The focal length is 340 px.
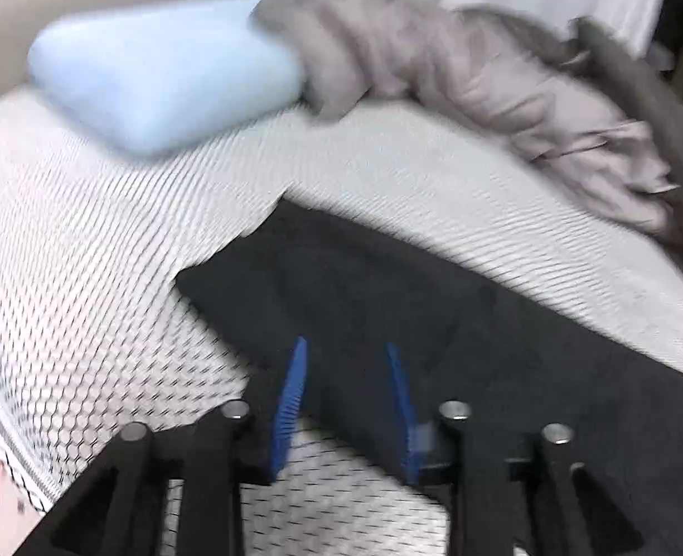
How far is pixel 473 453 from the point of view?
0.067m

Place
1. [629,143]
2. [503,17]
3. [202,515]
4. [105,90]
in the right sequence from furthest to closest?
[503,17], [629,143], [105,90], [202,515]

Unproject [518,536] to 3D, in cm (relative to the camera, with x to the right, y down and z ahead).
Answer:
(3.1, 4.7, 4.3)

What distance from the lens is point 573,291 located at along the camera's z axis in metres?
0.386

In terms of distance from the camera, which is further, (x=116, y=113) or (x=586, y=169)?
(x=586, y=169)

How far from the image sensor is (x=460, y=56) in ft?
1.853

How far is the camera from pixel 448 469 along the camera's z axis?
0.070 meters

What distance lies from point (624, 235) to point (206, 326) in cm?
73.0

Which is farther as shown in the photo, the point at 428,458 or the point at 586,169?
the point at 586,169

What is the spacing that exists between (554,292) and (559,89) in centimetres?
49.9

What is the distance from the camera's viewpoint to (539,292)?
37.1 cm

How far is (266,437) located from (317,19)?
64.8 centimetres

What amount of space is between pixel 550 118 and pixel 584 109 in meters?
0.111

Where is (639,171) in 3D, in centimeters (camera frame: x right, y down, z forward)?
(59.2, -20.4, 47.1)

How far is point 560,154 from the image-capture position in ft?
1.741

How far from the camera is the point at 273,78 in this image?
45.9cm

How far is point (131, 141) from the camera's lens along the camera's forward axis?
0.332m

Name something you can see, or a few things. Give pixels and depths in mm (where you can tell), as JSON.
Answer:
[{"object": "light blue pillow", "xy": [161, 71], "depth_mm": 345}, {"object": "white honeycomb-patterned cover", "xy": [77, 295]}]
